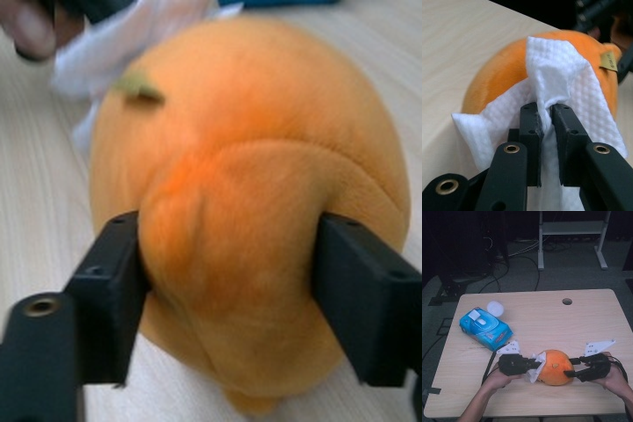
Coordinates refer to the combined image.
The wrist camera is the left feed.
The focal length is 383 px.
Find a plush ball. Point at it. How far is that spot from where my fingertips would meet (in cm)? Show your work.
Where the fingertips would meet: pixel (223, 240), depth ≈ 11.2 cm
Plush ball: pixel (243, 219), depth ≈ 8.3 cm
Ahead = object depth - fingertip depth = 8.3 - 11.2 = -2.9 cm
Right of the fingertips ≈ 0.2 cm
Down from the fingertips ≈ -0.7 cm
Distance = sqrt(ahead^2 + right^2 + down^2) = sqrt((-2.9)^2 + 0.2^2 + (-0.7)^2) = 3.0 cm
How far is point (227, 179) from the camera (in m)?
0.083
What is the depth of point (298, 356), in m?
0.098
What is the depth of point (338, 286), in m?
0.083
